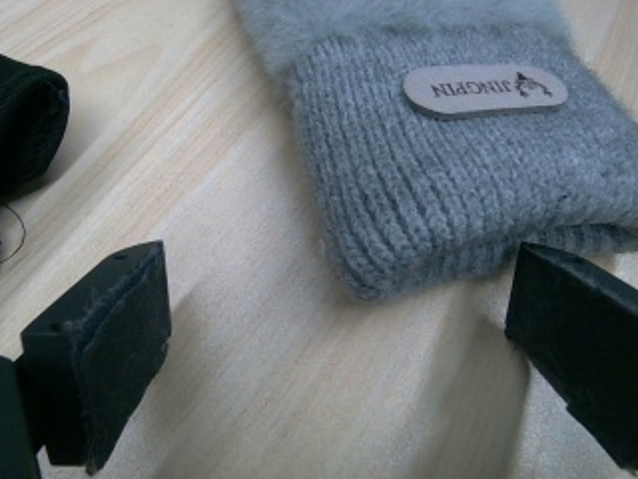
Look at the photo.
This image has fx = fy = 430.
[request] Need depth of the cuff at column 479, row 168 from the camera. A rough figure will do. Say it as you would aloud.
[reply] Nine centimetres
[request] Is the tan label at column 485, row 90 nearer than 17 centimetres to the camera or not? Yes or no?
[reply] Yes
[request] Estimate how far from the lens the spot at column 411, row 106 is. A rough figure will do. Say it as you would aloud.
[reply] Ten centimetres
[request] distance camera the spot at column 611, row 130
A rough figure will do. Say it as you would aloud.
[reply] Ten centimetres
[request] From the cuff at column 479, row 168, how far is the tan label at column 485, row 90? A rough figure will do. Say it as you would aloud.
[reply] Two centimetres
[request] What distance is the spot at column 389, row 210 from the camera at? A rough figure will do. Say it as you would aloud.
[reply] Nine centimetres
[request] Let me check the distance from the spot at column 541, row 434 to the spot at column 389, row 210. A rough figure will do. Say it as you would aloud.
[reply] Six centimetres
